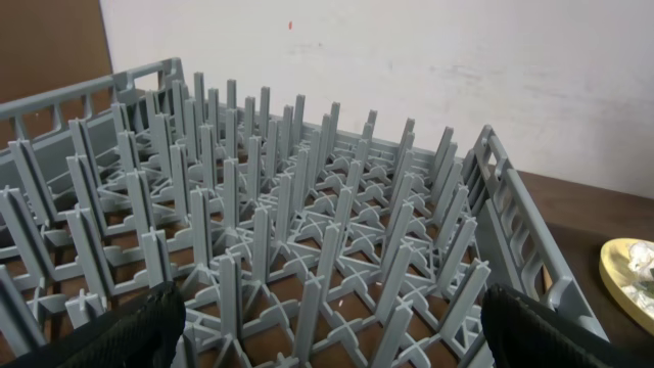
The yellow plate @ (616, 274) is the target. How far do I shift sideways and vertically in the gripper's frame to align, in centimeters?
right: 31.5cm, down: 17.4cm
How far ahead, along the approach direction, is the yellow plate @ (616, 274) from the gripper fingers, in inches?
about 8.2in
